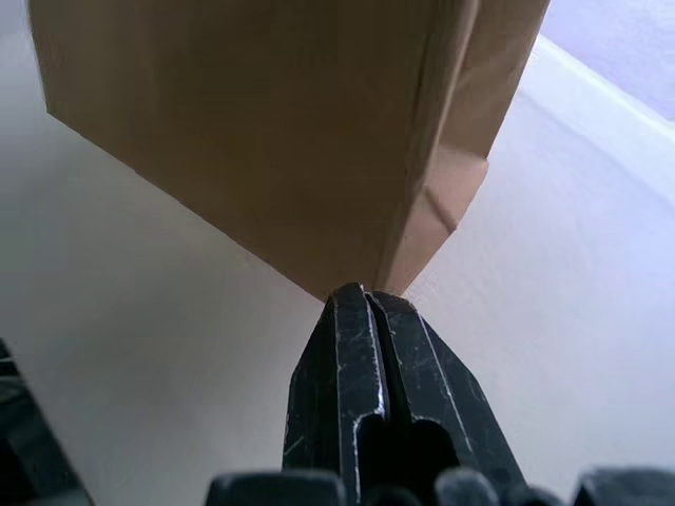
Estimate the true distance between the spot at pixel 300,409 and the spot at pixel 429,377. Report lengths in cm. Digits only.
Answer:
2.0
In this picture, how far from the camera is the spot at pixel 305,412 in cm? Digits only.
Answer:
6.0
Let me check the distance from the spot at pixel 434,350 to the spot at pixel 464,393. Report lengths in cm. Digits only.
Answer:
0.9
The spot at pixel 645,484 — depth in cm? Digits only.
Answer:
4.8
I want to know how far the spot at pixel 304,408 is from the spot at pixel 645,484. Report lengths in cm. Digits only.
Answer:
4.3
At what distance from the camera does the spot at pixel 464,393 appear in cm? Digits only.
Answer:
6.3
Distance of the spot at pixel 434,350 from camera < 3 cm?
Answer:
No
